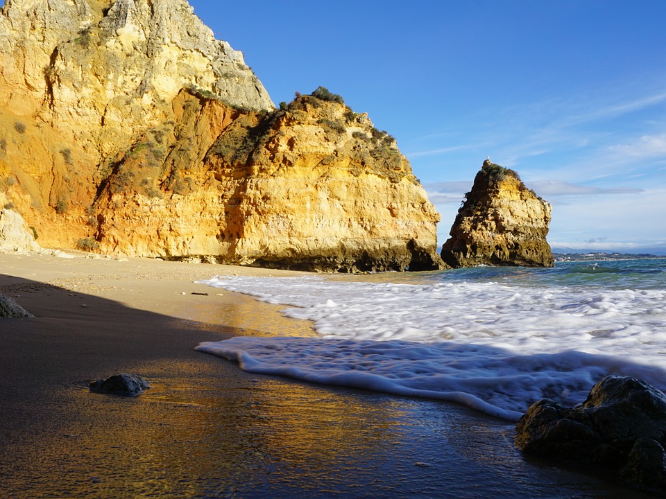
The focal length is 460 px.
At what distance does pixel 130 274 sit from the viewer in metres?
11.5

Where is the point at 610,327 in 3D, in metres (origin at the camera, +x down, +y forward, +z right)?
(0.76, 4.47, 2.70)

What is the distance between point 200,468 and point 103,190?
82.7 ft

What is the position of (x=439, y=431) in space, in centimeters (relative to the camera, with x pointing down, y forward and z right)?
(76, 192, 44)

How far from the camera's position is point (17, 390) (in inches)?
80.3

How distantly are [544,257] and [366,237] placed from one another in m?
15.6

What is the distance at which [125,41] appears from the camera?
81.9 ft

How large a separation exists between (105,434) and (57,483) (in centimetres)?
39

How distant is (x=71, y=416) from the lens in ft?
5.84

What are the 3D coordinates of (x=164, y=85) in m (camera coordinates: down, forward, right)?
(-9.24, 26.09, -9.47)

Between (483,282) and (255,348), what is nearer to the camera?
(255,348)

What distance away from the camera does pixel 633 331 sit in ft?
13.6

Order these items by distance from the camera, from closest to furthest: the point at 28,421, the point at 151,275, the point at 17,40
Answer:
the point at 28,421 → the point at 151,275 → the point at 17,40

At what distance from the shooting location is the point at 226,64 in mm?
29221

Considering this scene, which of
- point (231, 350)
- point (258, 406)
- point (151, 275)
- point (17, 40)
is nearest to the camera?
point (258, 406)

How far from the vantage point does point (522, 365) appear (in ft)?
10.1

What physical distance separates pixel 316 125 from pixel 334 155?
6.18 feet

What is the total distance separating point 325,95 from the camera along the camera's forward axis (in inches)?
987

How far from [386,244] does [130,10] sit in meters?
18.8

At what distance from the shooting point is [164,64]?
26031 millimetres

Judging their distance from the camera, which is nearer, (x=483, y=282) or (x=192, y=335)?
(x=192, y=335)

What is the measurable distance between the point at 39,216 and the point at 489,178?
27815 millimetres

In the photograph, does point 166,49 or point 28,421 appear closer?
point 28,421
